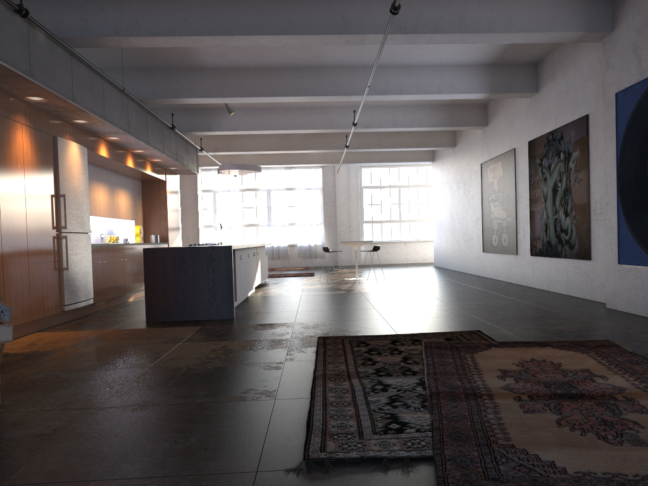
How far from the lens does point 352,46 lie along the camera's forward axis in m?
8.65

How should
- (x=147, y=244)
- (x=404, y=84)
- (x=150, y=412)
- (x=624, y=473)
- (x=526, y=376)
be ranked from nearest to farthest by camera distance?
(x=624, y=473) < (x=150, y=412) < (x=526, y=376) < (x=404, y=84) < (x=147, y=244)

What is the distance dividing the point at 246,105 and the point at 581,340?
30.3 feet

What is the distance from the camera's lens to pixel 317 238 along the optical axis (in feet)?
68.8

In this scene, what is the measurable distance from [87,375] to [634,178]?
6.11 metres

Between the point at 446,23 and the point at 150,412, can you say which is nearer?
the point at 150,412

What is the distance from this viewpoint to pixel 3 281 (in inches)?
234

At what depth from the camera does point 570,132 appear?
341 inches

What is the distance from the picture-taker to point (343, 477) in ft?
7.69

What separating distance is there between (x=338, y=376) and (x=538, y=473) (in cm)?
191

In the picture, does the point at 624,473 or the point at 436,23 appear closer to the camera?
the point at 624,473

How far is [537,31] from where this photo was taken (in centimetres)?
691

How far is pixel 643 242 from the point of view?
6440 mm

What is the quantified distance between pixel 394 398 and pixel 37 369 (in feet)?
10.1

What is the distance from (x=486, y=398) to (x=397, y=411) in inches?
22.6

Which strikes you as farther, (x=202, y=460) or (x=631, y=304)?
(x=631, y=304)

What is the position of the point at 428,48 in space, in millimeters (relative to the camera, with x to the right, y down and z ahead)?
(1274, -3266, 8847)

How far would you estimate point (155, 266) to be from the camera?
7.27 m

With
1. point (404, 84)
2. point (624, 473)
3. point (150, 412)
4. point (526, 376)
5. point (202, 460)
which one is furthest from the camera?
point (404, 84)

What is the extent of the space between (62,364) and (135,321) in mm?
2624

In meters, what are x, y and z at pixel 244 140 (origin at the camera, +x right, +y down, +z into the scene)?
(-2.82, -3.13, 15.31)

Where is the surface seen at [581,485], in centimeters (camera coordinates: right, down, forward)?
(89, 88, 214)

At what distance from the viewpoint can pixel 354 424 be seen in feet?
9.61
